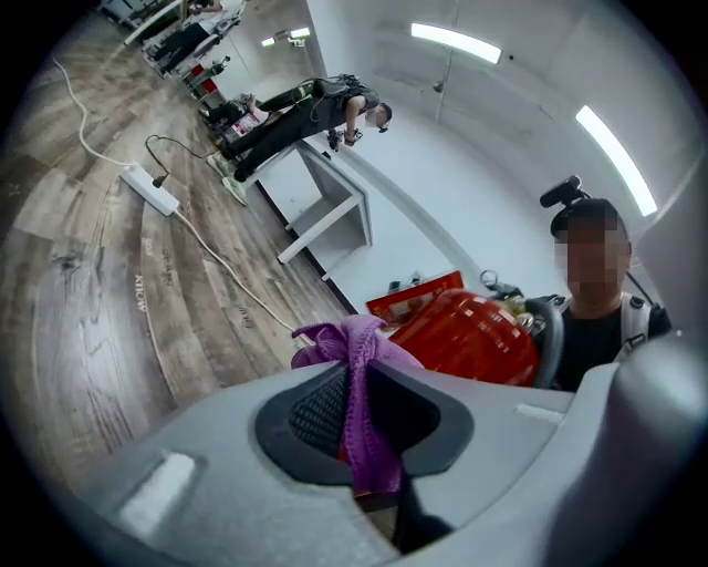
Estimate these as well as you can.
in the picture how much farther away the point at <315, 146> is than the cloth at pixel <361, 371>
Use a full sentence.
=> The difference in camera distance, the point at <315, 146> minus the cloth at pixel <361, 371>, is 7.6 feet.
What's the distance to the point at <389, 269> from the camera position? Tell me briefly.
=> The point at <389, 269> sits 6.1 feet from the camera.
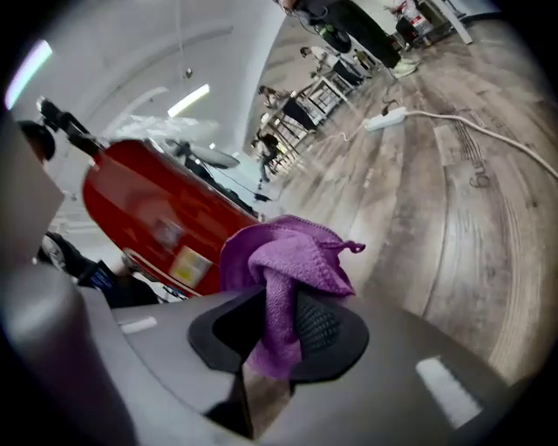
in the picture how much farther away the point at <201, 163> is than the point at <306, 200>
Use a full sentence.
=> The difference in camera distance, the point at <201, 163> minus the point at <306, 200>, is 1.1 feet.
What's the distance to the purple cloth at pixel <283, 266> from the camera position? Use a full sentence.
=> The purple cloth at pixel <283, 266> sits 0.3 feet from the camera.
